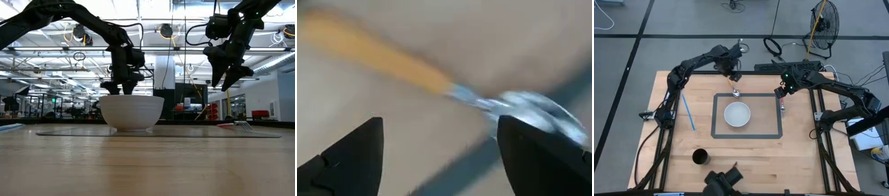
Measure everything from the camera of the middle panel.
What is the current distance between the fingertips and the spoon located at (437, 81)?
[A] 6.9 centimeters [B] 15.0 centimeters [C] 32.6 centimeters [D] 71.0 centimeters
[A]
